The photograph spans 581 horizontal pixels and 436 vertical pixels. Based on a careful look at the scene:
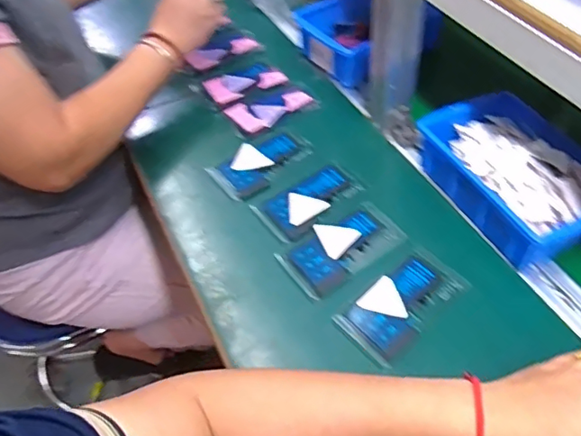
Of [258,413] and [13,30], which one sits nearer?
[258,413]

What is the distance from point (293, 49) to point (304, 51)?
0.089 ft

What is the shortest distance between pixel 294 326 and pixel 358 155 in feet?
0.854

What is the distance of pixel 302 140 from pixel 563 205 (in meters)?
0.314

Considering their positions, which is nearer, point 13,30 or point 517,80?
point 13,30

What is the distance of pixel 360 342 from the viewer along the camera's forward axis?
51.0 centimetres

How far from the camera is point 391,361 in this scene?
19.54 inches

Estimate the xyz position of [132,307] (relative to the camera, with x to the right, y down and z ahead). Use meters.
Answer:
(-0.233, 0.132, 0.814)

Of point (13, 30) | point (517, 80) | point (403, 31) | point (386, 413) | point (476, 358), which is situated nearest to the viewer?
point (386, 413)

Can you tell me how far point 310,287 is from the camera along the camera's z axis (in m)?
0.553

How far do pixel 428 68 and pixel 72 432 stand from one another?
2.204 ft

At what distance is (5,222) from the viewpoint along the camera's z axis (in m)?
0.690

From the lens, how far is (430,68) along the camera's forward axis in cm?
78.9

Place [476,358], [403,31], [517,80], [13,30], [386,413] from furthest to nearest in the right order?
[517,80] → [403,31] → [13,30] → [476,358] → [386,413]

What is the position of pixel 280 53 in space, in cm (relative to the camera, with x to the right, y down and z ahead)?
(-1.5, -25.5, 83.2)

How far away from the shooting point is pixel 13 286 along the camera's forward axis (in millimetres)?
751

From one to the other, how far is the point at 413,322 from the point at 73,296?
500 mm

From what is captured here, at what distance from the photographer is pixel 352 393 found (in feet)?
1.300

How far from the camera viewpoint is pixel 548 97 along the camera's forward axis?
27.97 inches

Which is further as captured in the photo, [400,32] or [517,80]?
[517,80]

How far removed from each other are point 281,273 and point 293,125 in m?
0.235

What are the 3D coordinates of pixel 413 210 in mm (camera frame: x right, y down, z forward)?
(142, -9, 622)

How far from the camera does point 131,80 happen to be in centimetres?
67.3
